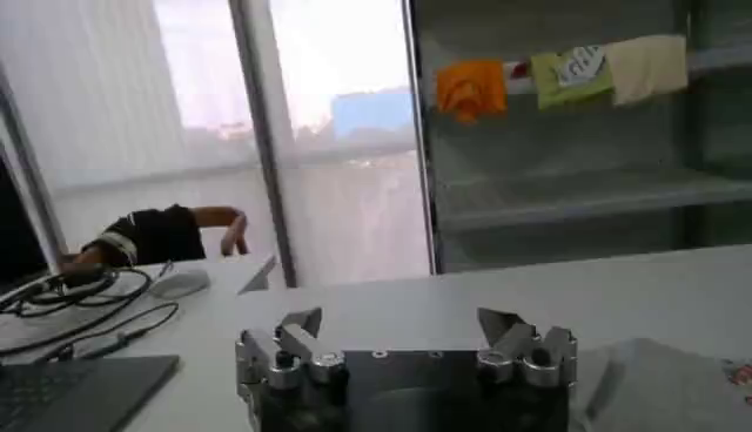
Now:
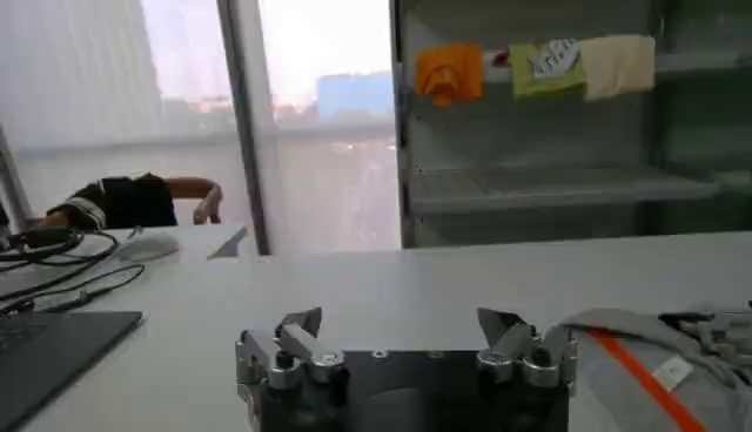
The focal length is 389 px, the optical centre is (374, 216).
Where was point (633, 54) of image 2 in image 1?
[663, 55]
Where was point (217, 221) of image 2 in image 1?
[245, 251]
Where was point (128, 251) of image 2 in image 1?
[161, 288]
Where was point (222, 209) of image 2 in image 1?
[248, 236]
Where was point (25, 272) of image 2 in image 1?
[64, 316]
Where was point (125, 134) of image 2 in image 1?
[151, 166]
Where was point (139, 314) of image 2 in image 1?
[176, 357]
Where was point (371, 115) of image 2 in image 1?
[390, 132]
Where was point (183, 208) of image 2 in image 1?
[211, 237]
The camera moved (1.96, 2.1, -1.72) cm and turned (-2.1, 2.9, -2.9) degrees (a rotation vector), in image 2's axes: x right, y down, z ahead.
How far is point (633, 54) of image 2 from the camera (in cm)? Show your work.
Match in image 1: (663, 55)
Lens distortion: small
Corrected for the turn = (663, 55) rotated by (2.1, -2.9, 2.9) degrees = (645, 58)
Disparity in x = 645 − 633 = 12 px
Pixels from centre = 645 − 374 = 271 px
Depth = (focal length × move right − pixels from centre × move ahead) / disparity = (389 × 1.96 − 271 × (-1.72)) / 12 = (762.44 − (-466.12)) / 12 = 1228.56 / 12 = 102.4 cm
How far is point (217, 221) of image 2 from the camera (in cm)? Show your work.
Match in image 1: (245, 251)
Lens distortion: small
Corrected for the turn = (245, 251) rotated by (2.1, -2.9, 2.9) degrees = (222, 230)
Disparity in y = 230 − 221 = 9 px, too small to triangulate
Depth ≈ 151.7 cm
